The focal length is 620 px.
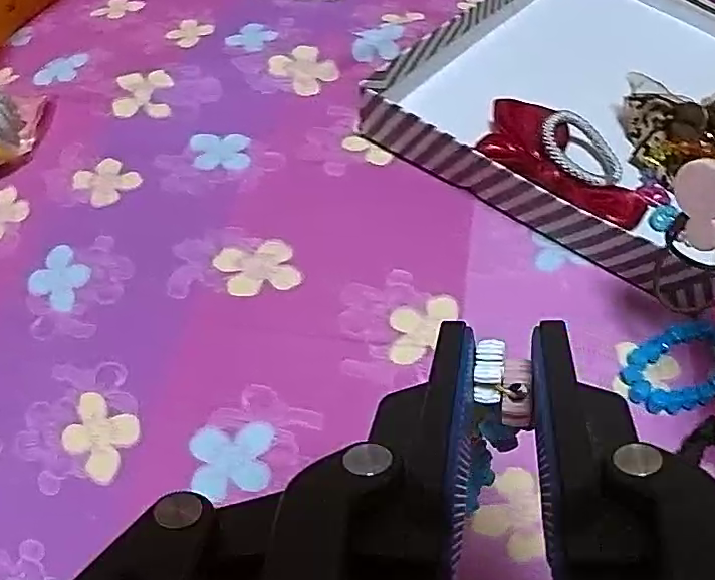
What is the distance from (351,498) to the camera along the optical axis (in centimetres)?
7.5

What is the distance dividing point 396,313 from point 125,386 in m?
0.133

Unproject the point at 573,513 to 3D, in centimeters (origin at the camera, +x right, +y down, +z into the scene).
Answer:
(2.6, 2.9, 7.2)

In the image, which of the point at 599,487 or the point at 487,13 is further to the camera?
the point at 487,13

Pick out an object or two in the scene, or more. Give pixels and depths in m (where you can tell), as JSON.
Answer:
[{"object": "colourful bead bracelet", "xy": [502, 387]}, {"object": "blue bead bracelet", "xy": [693, 362]}, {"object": "striped box", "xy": [402, 121], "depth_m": 0.326}, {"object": "pink clover necklace", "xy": [713, 197]}]

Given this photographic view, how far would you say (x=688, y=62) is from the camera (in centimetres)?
42.3

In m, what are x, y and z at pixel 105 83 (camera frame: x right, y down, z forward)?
(-0.174, -0.126, 0.373)

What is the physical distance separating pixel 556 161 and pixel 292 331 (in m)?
0.165

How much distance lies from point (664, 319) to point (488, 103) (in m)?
0.181

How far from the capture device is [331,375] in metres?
0.275

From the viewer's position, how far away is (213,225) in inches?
12.79

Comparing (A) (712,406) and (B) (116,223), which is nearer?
(A) (712,406)

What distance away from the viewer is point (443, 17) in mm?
453

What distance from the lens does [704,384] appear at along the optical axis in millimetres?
260

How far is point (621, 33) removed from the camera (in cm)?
44.2

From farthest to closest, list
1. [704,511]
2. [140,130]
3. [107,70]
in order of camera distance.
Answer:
[107,70], [140,130], [704,511]

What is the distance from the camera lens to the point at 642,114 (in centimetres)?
35.1

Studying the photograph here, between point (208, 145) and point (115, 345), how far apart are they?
13.9 centimetres
